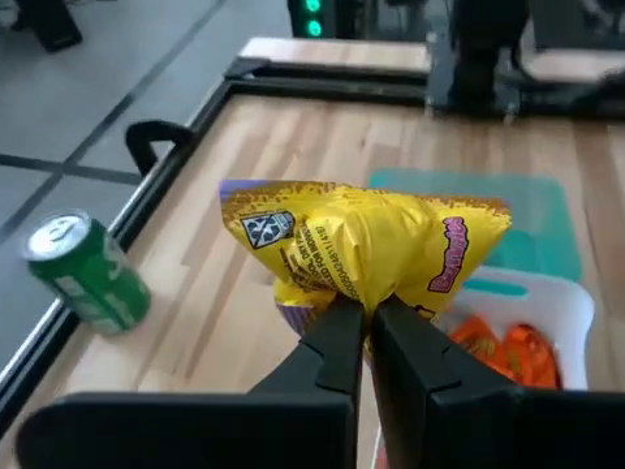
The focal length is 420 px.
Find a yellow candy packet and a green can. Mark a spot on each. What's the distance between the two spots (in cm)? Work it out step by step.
Yellow candy packet: at (357, 248), depth ≈ 9.6 cm
Green can: at (91, 272), depth ≈ 34.5 cm
Offset in the image plane ≈ 20.3 cm
Depth offset = 34.5 − 9.6 = 24.9 cm
Distance = √(offset in the image plane² + depth offset²) = √(20.3² + 24.9²) = 32.1 cm
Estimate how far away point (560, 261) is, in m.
0.390
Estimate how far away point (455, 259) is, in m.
0.107
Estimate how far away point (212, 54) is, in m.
2.649
